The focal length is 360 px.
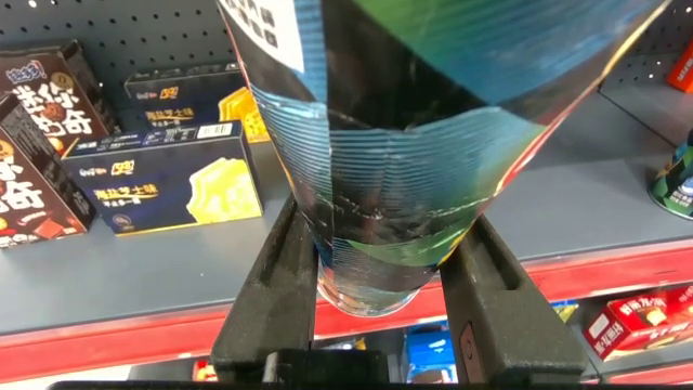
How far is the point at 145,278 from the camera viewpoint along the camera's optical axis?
336 millimetres

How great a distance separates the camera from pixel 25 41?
40.1 centimetres

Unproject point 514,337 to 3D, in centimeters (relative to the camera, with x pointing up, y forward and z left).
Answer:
(-2.7, 6.9, -3.2)

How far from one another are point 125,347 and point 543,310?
1.152 feet

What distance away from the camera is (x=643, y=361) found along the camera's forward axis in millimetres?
678

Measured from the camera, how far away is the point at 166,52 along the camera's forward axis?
1.424 ft

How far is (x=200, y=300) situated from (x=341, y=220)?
0.294 m

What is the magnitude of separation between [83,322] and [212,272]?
11.1 centimetres

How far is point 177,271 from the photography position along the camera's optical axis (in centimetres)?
34.1

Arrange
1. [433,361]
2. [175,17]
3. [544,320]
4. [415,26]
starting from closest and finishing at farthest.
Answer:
1. [415,26]
2. [544,320]
3. [175,17]
4. [433,361]

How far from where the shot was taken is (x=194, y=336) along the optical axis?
31.5 centimetres

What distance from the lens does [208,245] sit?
0.363 meters

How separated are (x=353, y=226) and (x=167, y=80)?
1.406 feet

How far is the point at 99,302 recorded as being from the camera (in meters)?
0.319

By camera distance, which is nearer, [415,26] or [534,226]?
[415,26]

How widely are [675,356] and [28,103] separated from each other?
1.103 meters

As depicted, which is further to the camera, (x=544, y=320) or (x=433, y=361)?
(x=433, y=361)

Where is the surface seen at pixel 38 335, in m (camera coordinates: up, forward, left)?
(-0.116, 0.301, 0.259)

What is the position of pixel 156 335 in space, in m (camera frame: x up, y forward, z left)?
(-0.120, 0.312, 0.166)

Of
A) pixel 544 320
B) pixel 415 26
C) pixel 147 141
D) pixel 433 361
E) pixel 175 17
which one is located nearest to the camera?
pixel 415 26

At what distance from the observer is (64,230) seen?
37.0 cm

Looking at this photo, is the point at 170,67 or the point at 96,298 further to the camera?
the point at 170,67

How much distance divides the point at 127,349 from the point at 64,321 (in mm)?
57
